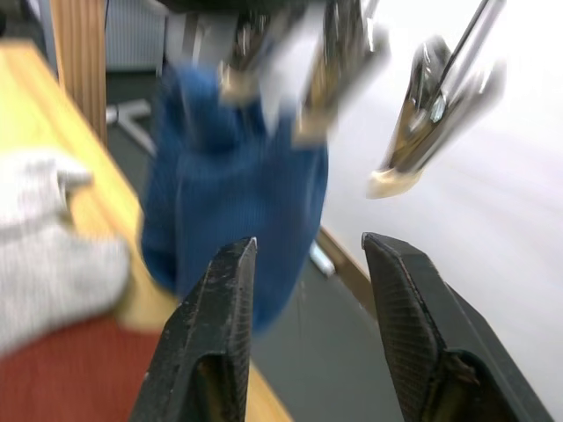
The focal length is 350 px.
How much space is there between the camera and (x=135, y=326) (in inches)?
9.36

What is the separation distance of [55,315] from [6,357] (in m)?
0.031

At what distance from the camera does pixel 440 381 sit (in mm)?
61

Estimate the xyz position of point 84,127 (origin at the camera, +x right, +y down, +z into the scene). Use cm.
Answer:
(-22.6, -9.3, 38.7)

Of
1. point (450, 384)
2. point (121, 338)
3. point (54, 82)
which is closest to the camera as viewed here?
point (450, 384)

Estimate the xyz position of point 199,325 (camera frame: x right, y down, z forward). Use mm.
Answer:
(-16, 22, 64)

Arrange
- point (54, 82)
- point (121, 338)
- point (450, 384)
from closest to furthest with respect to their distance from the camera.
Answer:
1. point (450, 384)
2. point (121, 338)
3. point (54, 82)

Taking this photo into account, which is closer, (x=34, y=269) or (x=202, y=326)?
(x=202, y=326)

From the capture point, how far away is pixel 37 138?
0.353 m

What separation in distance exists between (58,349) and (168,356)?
198 mm

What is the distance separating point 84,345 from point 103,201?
140 mm

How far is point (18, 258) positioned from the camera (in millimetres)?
236

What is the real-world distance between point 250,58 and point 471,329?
133 mm

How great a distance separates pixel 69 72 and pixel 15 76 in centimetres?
8.3

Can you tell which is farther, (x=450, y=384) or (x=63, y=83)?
(x=63, y=83)

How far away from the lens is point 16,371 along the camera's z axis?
19.3 centimetres

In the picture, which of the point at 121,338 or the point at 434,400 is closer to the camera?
the point at 434,400

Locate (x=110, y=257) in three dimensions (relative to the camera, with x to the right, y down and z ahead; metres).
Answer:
(-0.129, 0.036, 0.255)

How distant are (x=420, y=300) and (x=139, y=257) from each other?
256 mm

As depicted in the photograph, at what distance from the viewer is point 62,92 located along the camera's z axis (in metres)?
0.429

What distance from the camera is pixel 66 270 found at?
0.783ft

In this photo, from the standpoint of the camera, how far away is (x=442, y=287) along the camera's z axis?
0.069m

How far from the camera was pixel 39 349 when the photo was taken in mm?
203
